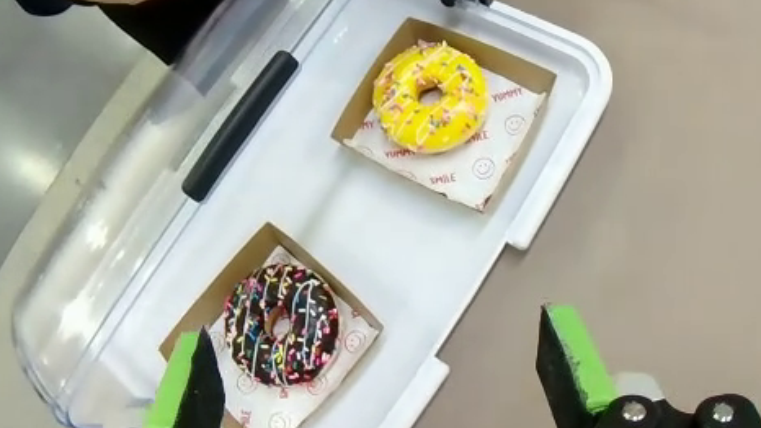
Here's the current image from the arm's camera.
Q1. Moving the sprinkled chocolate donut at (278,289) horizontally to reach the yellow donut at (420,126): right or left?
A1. Right

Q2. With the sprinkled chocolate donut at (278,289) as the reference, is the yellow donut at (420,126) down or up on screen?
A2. Up

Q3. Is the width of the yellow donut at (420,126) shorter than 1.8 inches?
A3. No

